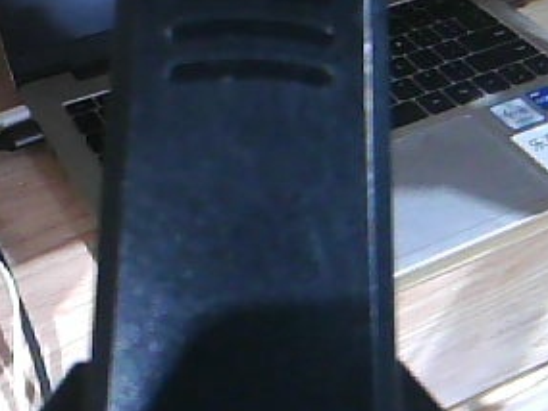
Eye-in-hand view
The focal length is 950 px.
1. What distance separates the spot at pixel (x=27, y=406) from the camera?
39.3 cm
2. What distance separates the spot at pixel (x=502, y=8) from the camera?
61.8 cm
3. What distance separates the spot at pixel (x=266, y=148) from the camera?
10.1 cm
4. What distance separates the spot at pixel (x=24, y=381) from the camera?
39.5 cm
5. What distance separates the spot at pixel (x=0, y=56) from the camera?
58.9 cm
